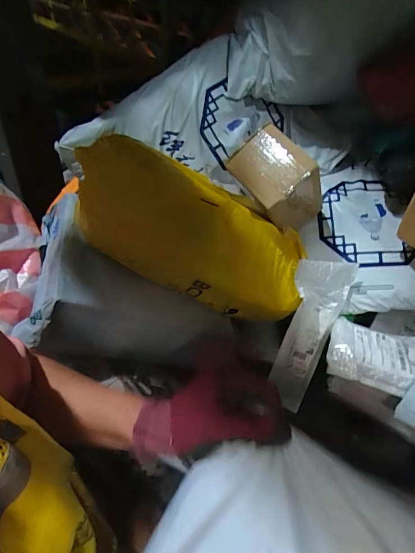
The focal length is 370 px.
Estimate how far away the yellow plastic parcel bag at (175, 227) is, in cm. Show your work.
Edges: (79, 182), (299, 300)
Physical size ≈ 39.2 cm
Apparent size = sqrt((299 - 79)^2 + (300 - 182)^2) = 250 px
Depth = focal length * physical size / apparent size = 370 * 39.2 / 250 = 58.0 cm
